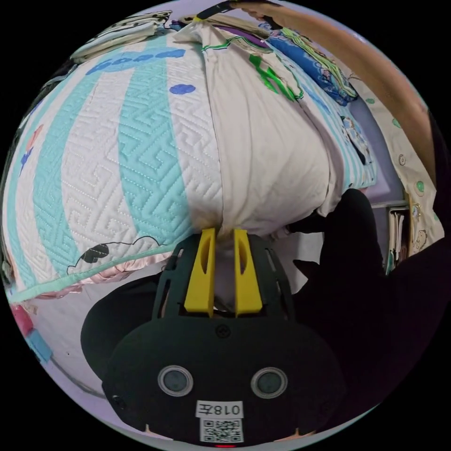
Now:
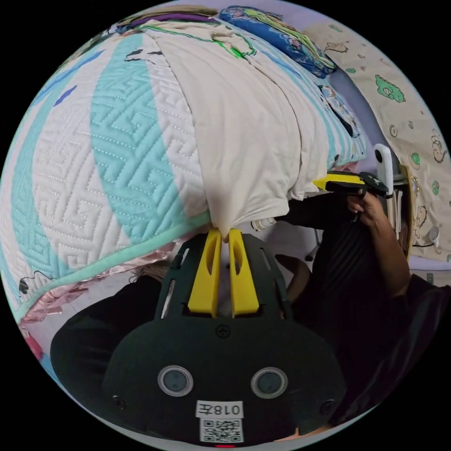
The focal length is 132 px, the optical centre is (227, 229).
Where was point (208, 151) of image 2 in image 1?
[290, 181]
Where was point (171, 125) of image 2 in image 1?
[277, 163]
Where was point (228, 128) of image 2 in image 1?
[299, 169]
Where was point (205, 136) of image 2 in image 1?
[290, 173]
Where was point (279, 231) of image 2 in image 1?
[293, 243]
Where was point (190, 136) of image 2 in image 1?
[284, 171]
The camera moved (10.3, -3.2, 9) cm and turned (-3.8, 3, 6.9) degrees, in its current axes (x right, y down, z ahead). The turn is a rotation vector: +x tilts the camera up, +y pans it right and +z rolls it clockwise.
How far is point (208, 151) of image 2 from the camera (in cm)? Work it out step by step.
Same point in image 1: (290, 181)
Lens distortion: too large to triangulate
Estimated depth ≈ 11.0 cm
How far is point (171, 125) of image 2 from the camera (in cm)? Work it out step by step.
Same point in image 1: (277, 163)
Lens distortion: too large to triangulate
Estimated depth ≈ 8.7 cm
